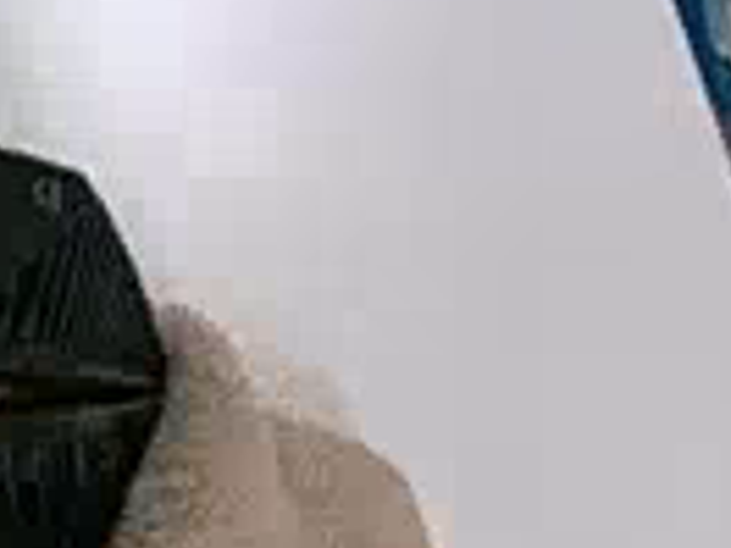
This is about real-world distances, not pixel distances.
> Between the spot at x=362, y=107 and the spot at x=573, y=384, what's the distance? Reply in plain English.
Approximately 101 millimeters.
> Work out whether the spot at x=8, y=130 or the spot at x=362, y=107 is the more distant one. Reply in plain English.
The spot at x=362, y=107 sits farther back.
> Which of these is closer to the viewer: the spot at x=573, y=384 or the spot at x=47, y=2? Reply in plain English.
The spot at x=47, y=2 is nearer the lens.
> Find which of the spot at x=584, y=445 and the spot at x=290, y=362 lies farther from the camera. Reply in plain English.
The spot at x=584, y=445 is the farther one.
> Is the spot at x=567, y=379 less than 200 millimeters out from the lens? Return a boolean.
false
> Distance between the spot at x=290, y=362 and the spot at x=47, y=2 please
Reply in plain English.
roughly 97 millimeters
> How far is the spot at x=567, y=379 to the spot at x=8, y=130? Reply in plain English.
~169 millimeters
